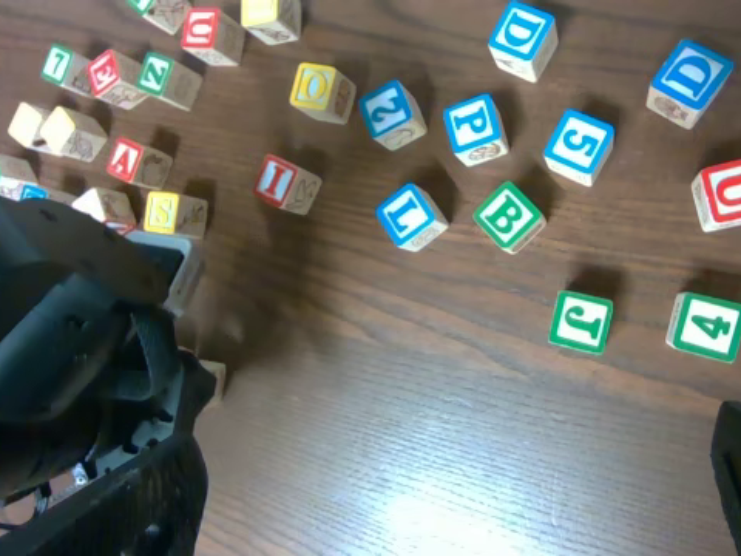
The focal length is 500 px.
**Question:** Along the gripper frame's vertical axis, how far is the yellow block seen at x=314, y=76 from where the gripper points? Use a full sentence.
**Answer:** For the arm to point straight at the yellow block seen at x=314, y=76, its up/down shift in the gripper's own frame is 0.054 m up.

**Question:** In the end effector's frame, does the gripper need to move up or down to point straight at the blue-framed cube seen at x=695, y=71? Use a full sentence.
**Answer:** For pointing at the blue-framed cube seen at x=695, y=71, the required vertical shift in the gripper's frame is up.

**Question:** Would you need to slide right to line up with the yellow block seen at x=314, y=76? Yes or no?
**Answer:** no

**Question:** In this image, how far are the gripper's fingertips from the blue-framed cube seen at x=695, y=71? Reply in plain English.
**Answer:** Straight-line range from the fingertips to the blue-framed cube seen at x=695, y=71: 0.258 m.

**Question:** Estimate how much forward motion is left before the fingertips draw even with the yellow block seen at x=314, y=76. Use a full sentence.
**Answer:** Only counting the approach direction, the yellow block seen at x=314, y=76 is forward of the fingertip plane by 0.287 m.

